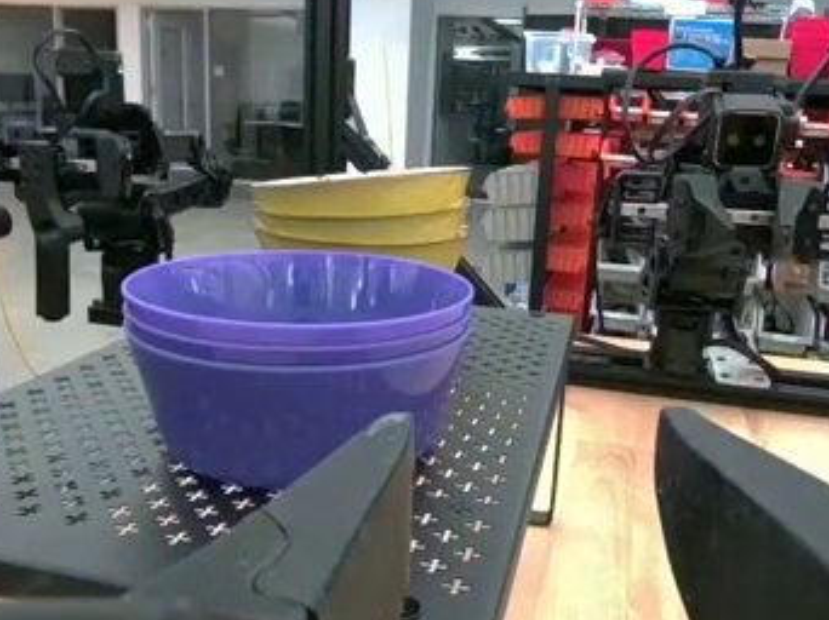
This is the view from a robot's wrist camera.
- Can you see if the bowl seen at column 250, row 299 is left of the fingertips? (Y/N)
- Y.
- find the forward offset of the bowl seen at column 250, row 299 from the fingertips along the gripper's pointing direction
Report lengths in mm. Tell me briefly.
- Approximately 209 mm.
